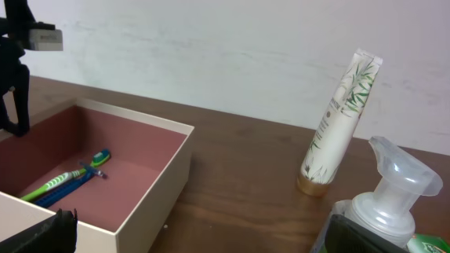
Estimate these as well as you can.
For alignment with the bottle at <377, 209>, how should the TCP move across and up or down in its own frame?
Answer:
Right: 13.0 cm, down: 5.1 cm.
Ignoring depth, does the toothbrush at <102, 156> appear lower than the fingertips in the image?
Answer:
No.
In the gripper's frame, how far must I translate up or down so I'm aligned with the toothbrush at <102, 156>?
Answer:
Down: 11.2 cm.
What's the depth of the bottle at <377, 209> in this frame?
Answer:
Around 18.4 cm.
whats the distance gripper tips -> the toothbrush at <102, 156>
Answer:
Around 32.9 cm.
